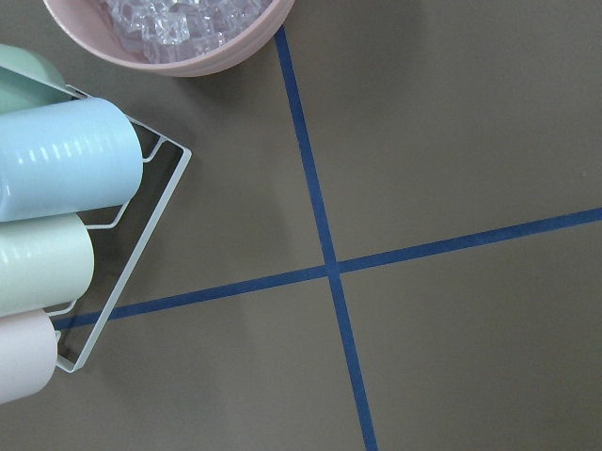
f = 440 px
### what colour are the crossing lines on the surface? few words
dark blue

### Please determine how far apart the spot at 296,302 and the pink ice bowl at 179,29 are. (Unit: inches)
Straight line: 9.1 in.

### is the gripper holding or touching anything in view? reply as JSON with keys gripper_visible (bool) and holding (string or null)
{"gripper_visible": false, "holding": null}

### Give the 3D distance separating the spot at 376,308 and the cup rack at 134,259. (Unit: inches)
Looks like 8.5 in.

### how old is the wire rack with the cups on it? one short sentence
Can't tell the rack's age from this photo.

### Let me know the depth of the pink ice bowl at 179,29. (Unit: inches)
Approximately 12.5 in.

